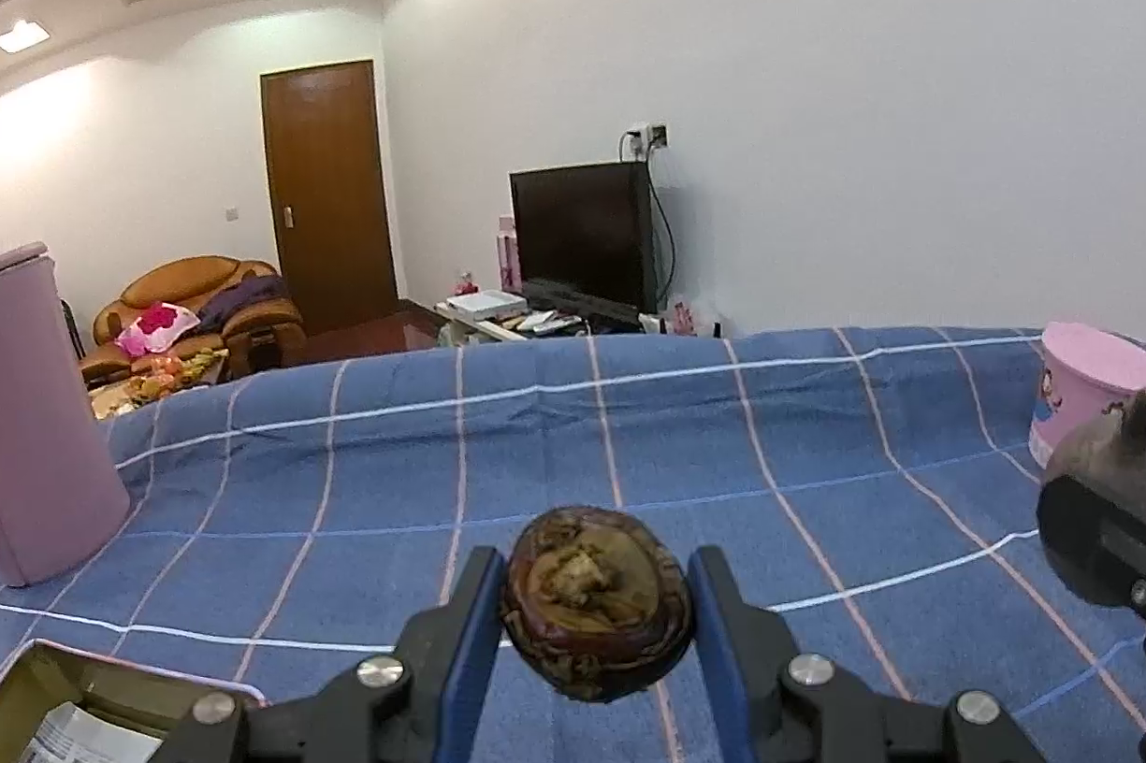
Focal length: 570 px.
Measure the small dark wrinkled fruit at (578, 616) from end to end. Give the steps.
Actual size ~ 3.6 cm
Edge pixels: (528, 664), (659, 540)
Size in the image = sqrt((659 - 528)**2 + (664 - 540)**2) = 180 px
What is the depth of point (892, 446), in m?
0.339
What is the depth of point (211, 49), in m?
2.763
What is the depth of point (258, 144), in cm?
325.0
